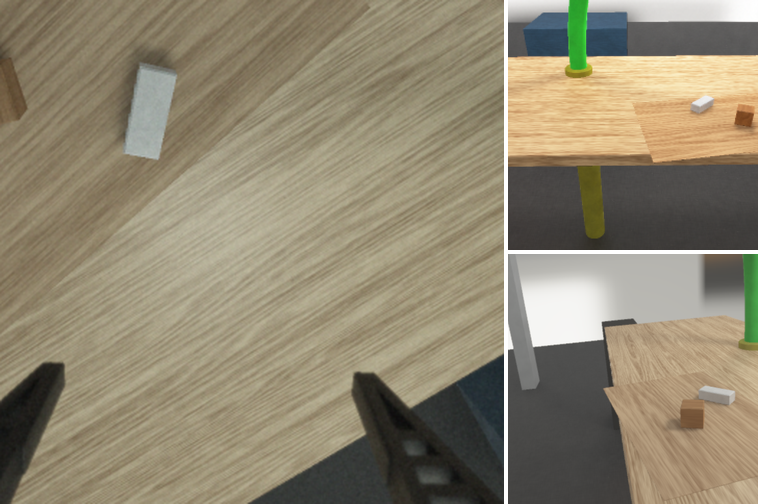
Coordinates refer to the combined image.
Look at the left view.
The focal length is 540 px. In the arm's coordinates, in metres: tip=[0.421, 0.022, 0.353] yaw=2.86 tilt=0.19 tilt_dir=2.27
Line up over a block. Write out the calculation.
Block: pixel (149, 111)
Where the gripper would land: (153, 108)
Offset right in the image ≈ -0.003 m
Offset up in the image ≈ -0.003 m
Image right, in the arm's axes = (cos(yaw), sin(yaw)) = (cos(2.86), sin(2.86)) = (-0.961, 0.278)
Image up, in the arm's axes = (-sin(yaw), cos(yaw)) = (-0.278, -0.961)
Move = offset right × image right + offset up × image up = -0.003 × (-0.961, 0.278) + (-0.003) × (-0.278, -0.961) = (0.004, 0.002) m
Goal = tip + move = (0.421, 0.022) + (0.004, 0.002) = (0.425, 0.024) m
Distance to move = √(0.004² + 0.002²) = 0.004 m
Lined up already (within 0.02 m)? 0.004 < 0.02, so yes
